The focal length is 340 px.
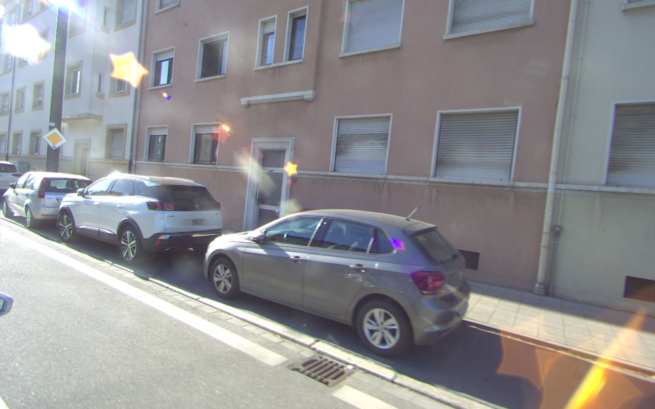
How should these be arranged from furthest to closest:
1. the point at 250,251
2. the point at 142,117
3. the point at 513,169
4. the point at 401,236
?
the point at 142,117
the point at 513,169
the point at 250,251
the point at 401,236

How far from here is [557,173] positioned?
6.35 m

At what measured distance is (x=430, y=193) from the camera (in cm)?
775

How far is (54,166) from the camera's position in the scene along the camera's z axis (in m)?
20.1

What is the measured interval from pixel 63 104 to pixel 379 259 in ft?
69.9

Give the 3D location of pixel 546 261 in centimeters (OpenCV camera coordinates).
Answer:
(414, 88, 640)

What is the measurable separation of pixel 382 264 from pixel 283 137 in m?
7.39

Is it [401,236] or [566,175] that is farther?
[566,175]

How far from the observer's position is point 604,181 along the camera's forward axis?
605cm

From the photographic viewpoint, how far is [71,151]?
1883 centimetres

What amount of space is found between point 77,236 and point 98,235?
1.19 m

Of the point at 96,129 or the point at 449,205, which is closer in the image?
the point at 449,205

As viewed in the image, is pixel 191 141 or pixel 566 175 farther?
pixel 191 141

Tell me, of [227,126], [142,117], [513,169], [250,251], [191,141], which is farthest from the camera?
[142,117]

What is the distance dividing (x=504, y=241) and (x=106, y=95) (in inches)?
732

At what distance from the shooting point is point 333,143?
30.3 ft

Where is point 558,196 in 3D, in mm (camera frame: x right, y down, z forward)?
(4361, -319, 6406)

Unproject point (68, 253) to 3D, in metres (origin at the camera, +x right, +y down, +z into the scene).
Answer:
(-5.35, 0.79, 6.91)

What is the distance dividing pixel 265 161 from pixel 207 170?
103 inches

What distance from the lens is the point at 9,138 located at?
24.9m

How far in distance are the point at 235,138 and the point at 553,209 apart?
926cm

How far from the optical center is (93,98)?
1650 centimetres

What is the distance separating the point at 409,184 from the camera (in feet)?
26.3
